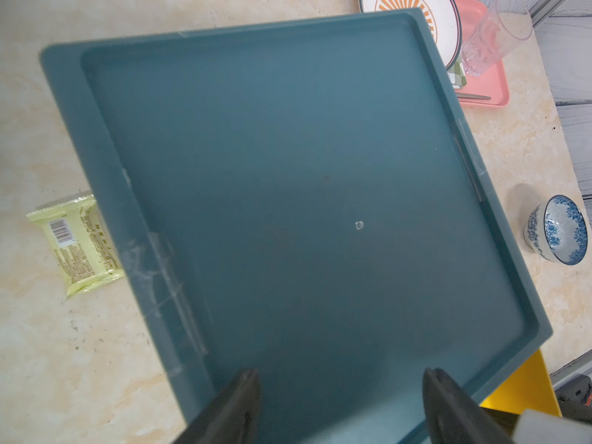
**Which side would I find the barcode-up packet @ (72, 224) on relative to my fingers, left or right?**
Left

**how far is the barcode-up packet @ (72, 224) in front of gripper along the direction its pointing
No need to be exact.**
6 inches

